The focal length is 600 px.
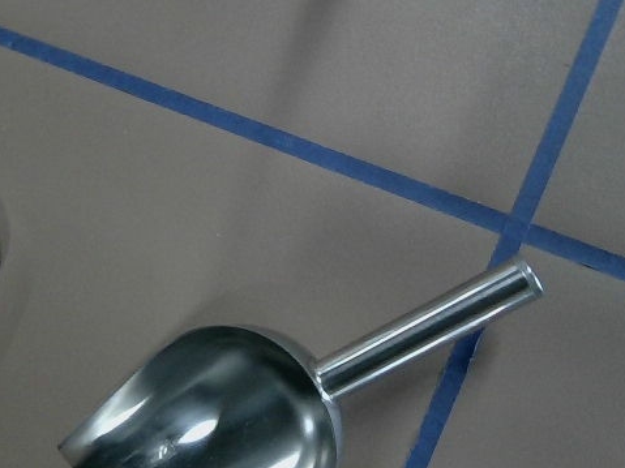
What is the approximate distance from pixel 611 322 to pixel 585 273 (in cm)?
2.5

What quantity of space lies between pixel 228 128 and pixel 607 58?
18.2 centimetres

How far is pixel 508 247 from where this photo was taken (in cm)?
28.4

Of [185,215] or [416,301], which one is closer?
[416,301]

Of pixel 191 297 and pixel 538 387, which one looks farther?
pixel 191 297

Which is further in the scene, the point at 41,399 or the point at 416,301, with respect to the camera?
the point at 41,399

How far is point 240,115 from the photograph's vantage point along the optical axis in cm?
30.9

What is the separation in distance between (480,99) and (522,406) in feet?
0.473

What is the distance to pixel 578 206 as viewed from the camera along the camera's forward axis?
281 millimetres

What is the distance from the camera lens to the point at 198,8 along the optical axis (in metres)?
0.318

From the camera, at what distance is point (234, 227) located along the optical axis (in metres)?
0.304

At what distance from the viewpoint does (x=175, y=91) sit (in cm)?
31.6

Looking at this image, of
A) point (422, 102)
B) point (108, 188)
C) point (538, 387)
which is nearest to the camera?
point (538, 387)

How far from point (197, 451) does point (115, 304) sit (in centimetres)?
8.8

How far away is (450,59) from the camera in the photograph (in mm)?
296

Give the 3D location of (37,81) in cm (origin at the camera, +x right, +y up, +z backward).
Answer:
(-15.1, 8.4, -32.9)

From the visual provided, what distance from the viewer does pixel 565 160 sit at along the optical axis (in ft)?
0.931

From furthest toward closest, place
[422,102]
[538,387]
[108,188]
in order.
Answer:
[108,188] > [422,102] > [538,387]

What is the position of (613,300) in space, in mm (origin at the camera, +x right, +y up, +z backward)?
(135, -30, -275)

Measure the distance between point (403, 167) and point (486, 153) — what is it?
39 mm

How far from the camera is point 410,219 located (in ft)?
0.956

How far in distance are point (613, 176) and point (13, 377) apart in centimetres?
31.5

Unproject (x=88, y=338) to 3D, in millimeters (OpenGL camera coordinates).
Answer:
(-118, -55, -310)
